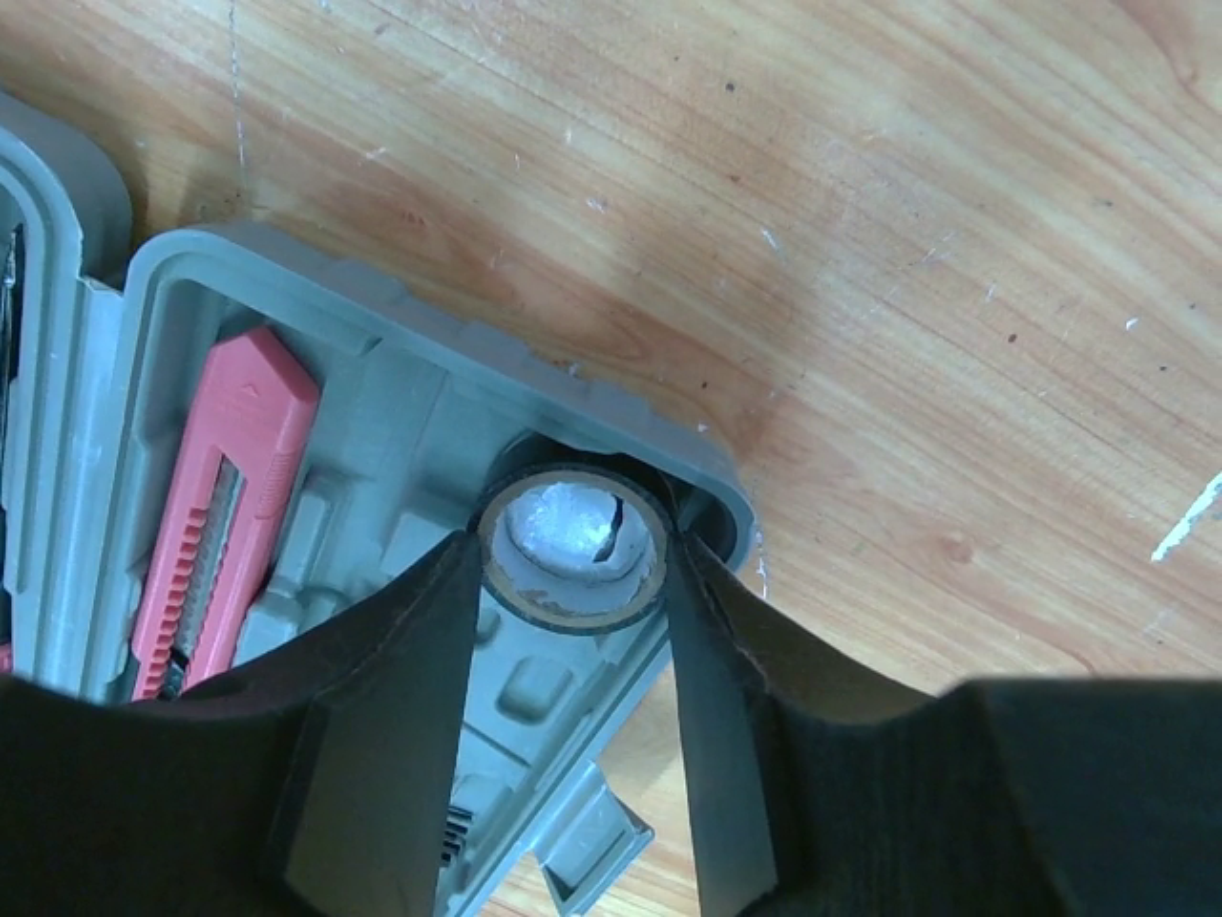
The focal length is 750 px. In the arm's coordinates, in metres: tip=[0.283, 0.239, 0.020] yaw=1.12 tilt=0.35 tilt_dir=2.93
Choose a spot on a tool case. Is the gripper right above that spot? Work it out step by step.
Tool case: at (426, 392)
Where the gripper would land: (579, 524)
Error right in the picture ≈ -0.031 m
Error up in the picture ≈ 0.027 m
Picture right, in the arm's axes = (cos(yaw), sin(yaw)) = (cos(1.12), sin(1.12)) = (0.436, 0.900)
Picture up, in the arm's axes = (-sin(yaw), cos(yaw)) = (-0.900, 0.436)
Move = error right * picture right + error up * picture up = -0.031 * (0.436, 0.900) + 0.027 * (-0.900, 0.436) = (-0.038, -0.016) m
Goal = tip + move = (0.283, 0.239) + (-0.038, -0.016) = (0.245, 0.223) m
Length of the move = sqrt((-0.038)^2 + (-0.016)^2) = 0.041 m
Lined up (within 0.02 m)? 0.041 >= 0.02, so no
